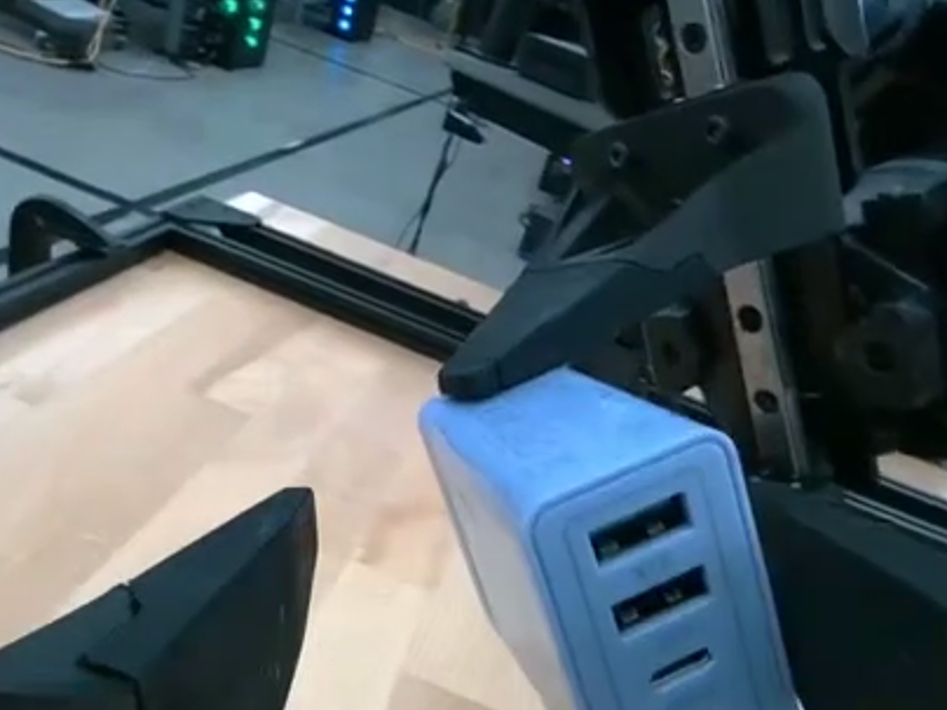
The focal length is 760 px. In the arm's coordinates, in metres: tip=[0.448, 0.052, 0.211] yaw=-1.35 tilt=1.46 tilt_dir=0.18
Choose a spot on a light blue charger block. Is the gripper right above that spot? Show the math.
Light blue charger block: at (622, 570)
Where the gripper would land: (521, 510)
Gap right in the picture ≈ 0.006 m
Gap up in the picture ≈ -0.023 m
Picture right, in the arm's axes = (cos(yaw), sin(yaw)) = (cos(-1.35), sin(-1.35)) = (0.219, -0.976)
Picture up, in the arm's axes = (-sin(yaw), cos(yaw)) = (0.976, 0.219)
Move = gap right * picture right + gap up * picture up = 0.006 * (0.219, -0.976) + (-0.023) * (0.976, 0.219) = (-0.021, -0.011) m
New position = tip + move = (0.448, 0.052) + (-0.021, -0.011) = (0.427, 0.041) m
Length of the move = sqrt((-0.021)^2 + (-0.011)^2) = 0.024 m
Lined up (within 0.02 m)? 0.024 >= 0.02, so no
